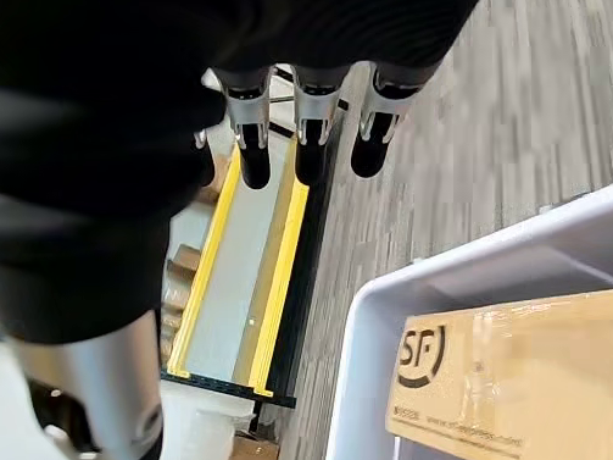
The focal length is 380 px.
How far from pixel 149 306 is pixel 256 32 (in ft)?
0.167

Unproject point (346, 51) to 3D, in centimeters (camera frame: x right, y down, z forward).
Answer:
(0.8, -3.6, 8.1)

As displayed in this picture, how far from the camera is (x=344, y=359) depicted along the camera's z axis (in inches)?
16.54

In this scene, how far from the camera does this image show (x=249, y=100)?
0.447ft

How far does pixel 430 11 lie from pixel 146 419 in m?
0.095

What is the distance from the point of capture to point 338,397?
0.406 metres

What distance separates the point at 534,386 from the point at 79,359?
294 millimetres

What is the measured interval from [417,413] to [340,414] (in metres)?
0.082

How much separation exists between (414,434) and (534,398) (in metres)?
0.125

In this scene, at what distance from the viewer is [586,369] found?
242 millimetres

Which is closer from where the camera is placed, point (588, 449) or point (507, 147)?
point (588, 449)

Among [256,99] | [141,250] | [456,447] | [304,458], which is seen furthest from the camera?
[304,458]

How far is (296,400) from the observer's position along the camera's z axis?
4.235 feet

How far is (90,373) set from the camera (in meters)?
0.063

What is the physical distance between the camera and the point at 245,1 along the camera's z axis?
0.194 ft

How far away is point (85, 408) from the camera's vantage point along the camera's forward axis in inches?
2.60

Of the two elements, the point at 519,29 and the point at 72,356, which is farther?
the point at 519,29

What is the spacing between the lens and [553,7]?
864 mm

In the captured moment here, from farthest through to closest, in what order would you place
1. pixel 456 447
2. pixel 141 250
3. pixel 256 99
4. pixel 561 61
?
pixel 561 61, pixel 456 447, pixel 256 99, pixel 141 250

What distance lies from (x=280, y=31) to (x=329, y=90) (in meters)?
0.062

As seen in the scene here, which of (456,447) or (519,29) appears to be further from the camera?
(519,29)

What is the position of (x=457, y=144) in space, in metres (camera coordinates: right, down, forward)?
(0.369, -0.209, 0.982)

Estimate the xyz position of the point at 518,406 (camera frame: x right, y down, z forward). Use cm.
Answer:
(14.5, 12.2, 27.3)
